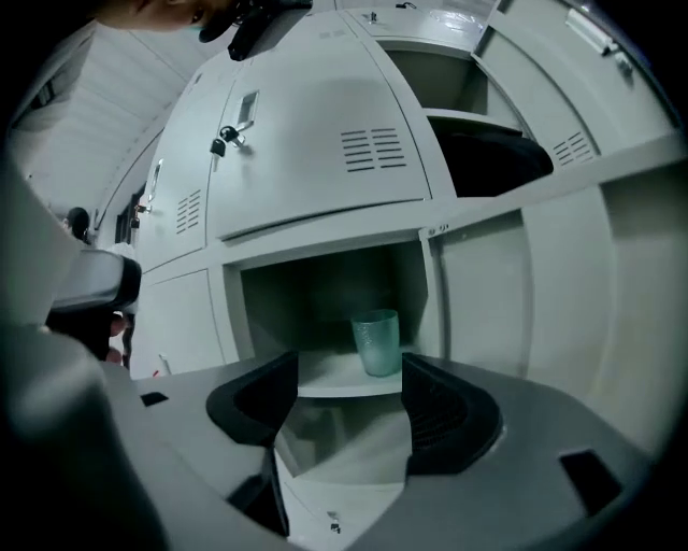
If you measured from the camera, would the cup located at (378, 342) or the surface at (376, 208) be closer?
surface at (376, 208)

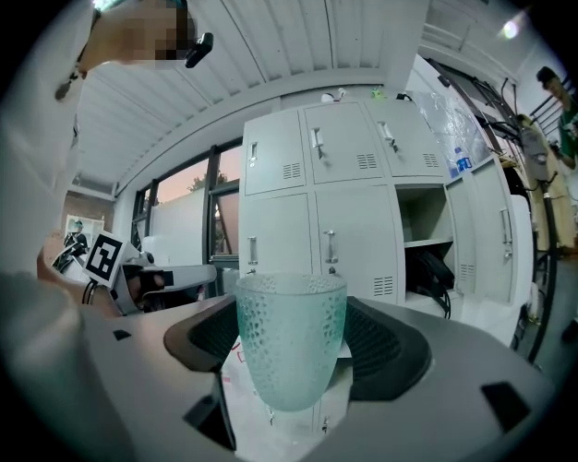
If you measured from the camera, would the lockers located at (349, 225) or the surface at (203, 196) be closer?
lockers located at (349, 225)

